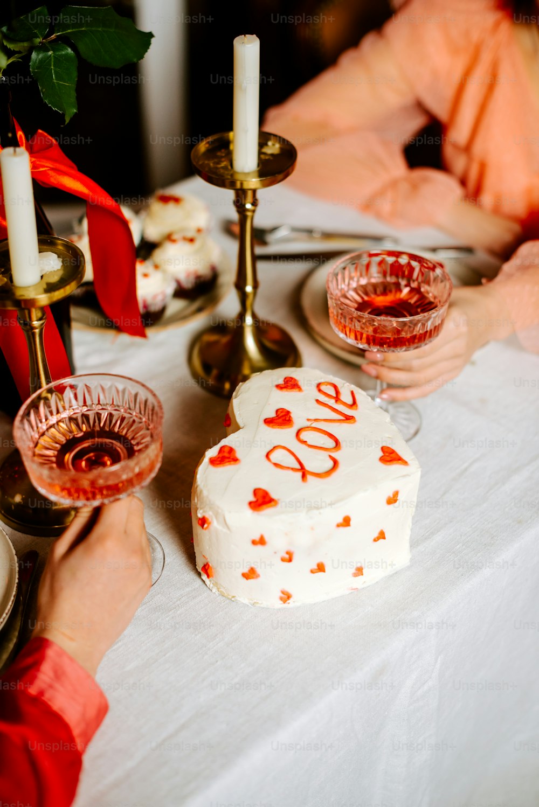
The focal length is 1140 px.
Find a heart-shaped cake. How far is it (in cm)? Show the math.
Location: (302, 493)
Edges: (250, 603), (353, 387)
Apparent span = sqrt((353 - 250)^2 + (603 - 387)^2) = 239 px
Real span ≈ 15.1 cm
Depth = focal length * real span / apparent span = 1140 * 15.1 / 239 = 72.0 cm
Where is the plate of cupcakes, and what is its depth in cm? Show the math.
Location: (164, 264)
Edges: (73, 320), (209, 236)
Apparent span = sqrt((209 - 73)^2 + (320 - 236)^2) = 160 px
Real span ≈ 13.2 cm
Depth = focal length * real span / apparent span = 1140 * 13.2 / 160 = 94.0 cm
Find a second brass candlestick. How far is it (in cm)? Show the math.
Location: (245, 332)
Edges: (228, 395), (262, 131)
Apparent span = sqrt((262 - 228)^2 + (395 - 131)^2) = 266 px
Real span ≈ 20.3 cm
Depth = focal length * real span / apparent span = 1140 * 20.3 / 266 = 87.0 cm
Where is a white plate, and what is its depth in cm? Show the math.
Location: (319, 299)
Edges: (306, 322), (490, 261)
Apparent span = sqrt((490 - 306)^2 + (322 - 261)^2) = 194 px
Real span ≈ 15.8 cm
Depth = focal length * real span / apparent span = 1140 * 15.8 / 194 = 92.8 cm
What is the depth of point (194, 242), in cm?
93.9
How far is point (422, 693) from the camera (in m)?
0.749
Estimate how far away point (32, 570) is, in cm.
73.4
